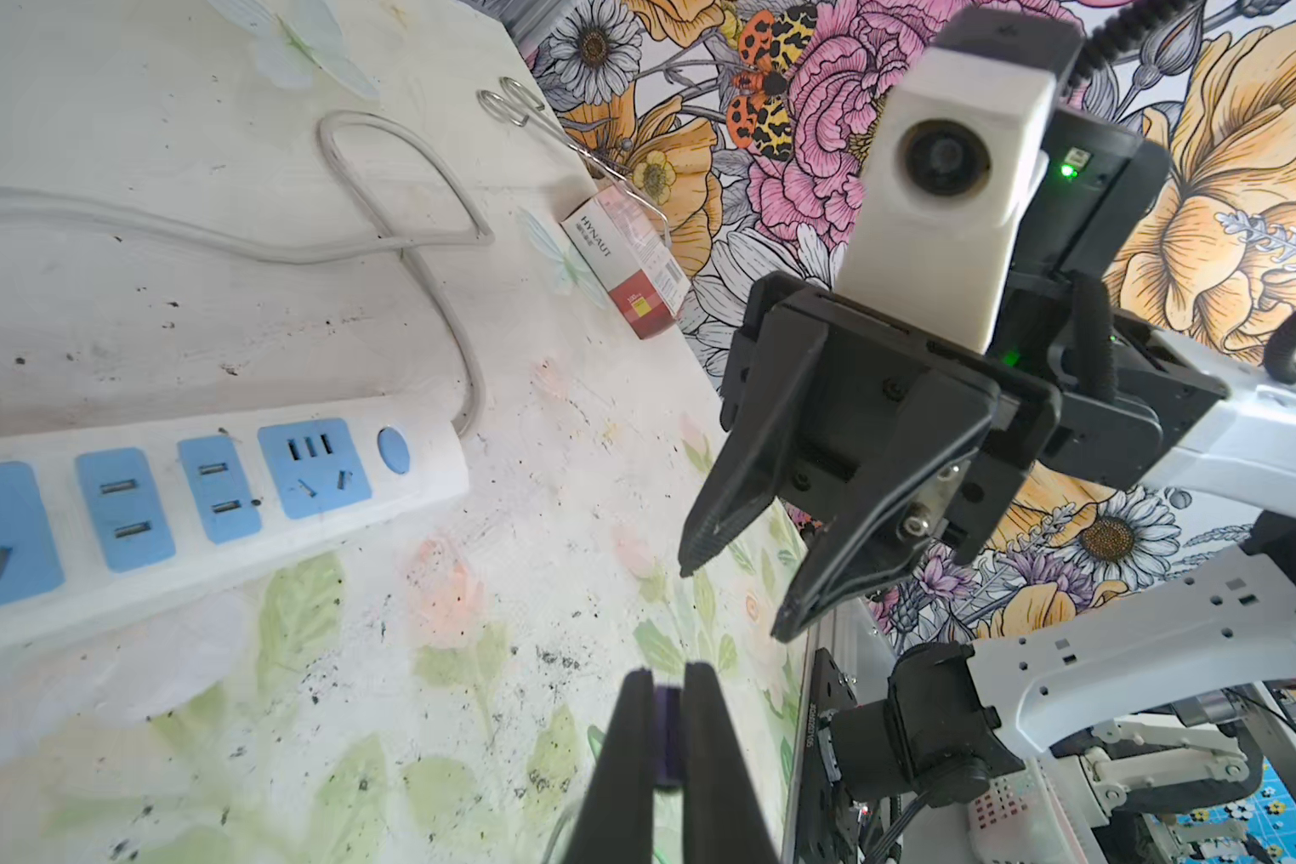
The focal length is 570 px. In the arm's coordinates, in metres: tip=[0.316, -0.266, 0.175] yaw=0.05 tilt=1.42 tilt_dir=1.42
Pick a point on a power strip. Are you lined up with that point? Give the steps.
Power strip: at (54, 536)
Going straight down, the gripper lands at: (192, 859)
Error right in the image ≈ -0.076 m
Error up in the image ≈ 0.049 m
Image right, in the arm's axes = (cos(yaw), sin(yaw)) = (cos(0.05), sin(0.05)) = (0.999, 0.050)
Image up, in the arm's axes = (-sin(yaw), cos(yaw)) = (-0.050, 0.999)
Move = error right · image right + error up · image up = -0.076 · (0.999, 0.050) + 0.049 · (-0.050, 0.999) = (-0.078, 0.045) m
Goal = tip + move = (0.316, -0.266) + (-0.078, 0.045) = (0.238, -0.221) m
Length of the move = √((-0.078)² + 0.045²) = 0.090 m
Lined up (within 0.02 m)? 0.090 ≥ 0.02, so no
